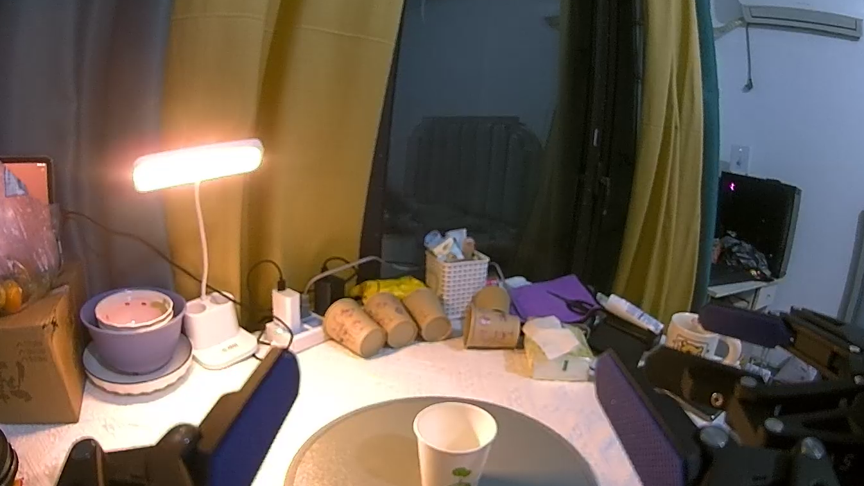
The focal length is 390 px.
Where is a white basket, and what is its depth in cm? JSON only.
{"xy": [455, 282], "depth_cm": 73.6}
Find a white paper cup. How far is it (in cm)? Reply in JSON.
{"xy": [455, 436], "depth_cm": 35.0}
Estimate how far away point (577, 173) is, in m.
1.29
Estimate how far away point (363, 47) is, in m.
0.56
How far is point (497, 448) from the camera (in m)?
0.40
